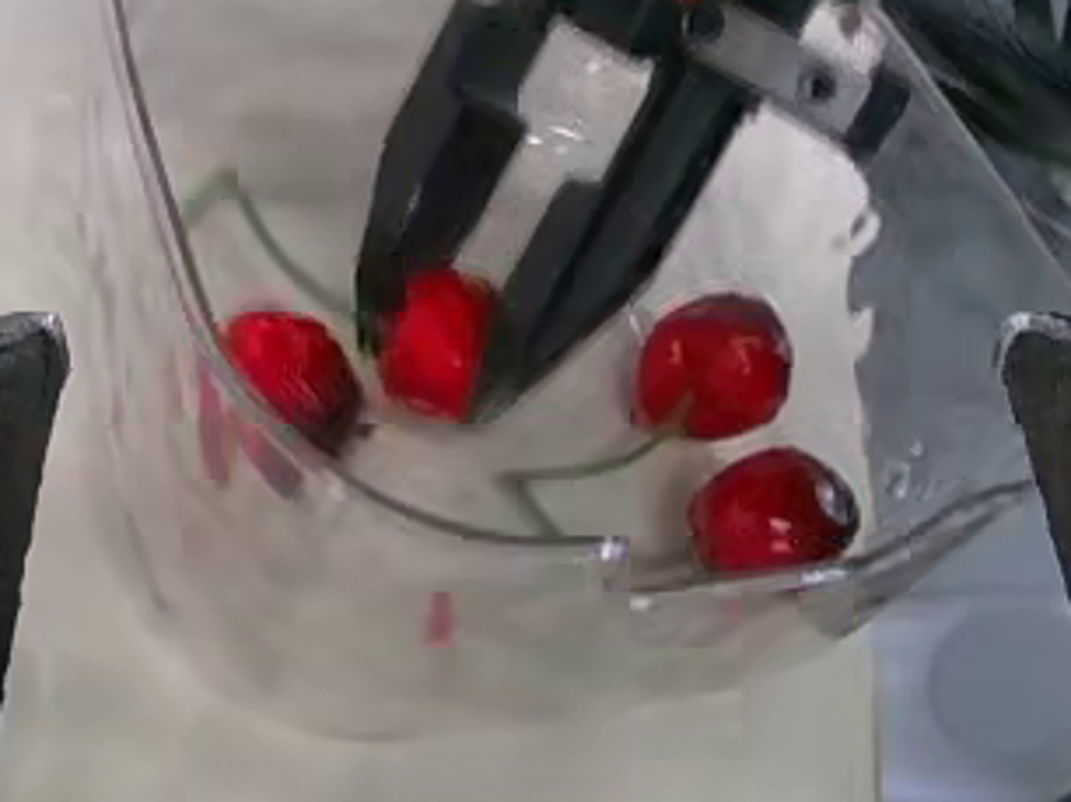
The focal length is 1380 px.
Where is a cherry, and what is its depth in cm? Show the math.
Location: (775, 509)
Opposite edges: (695, 525), (849, 494)
Size in pixels = sqrt((849 - 695)^2 + (525 - 494)^2) = 157 px
Physical size ≈ 2.8 cm
Distance = focal length * physical size / size in pixels = 1380 * 2.8 / 157 = 24.6 cm
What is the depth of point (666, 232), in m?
0.225
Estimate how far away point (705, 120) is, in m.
0.209
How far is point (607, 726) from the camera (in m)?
0.229
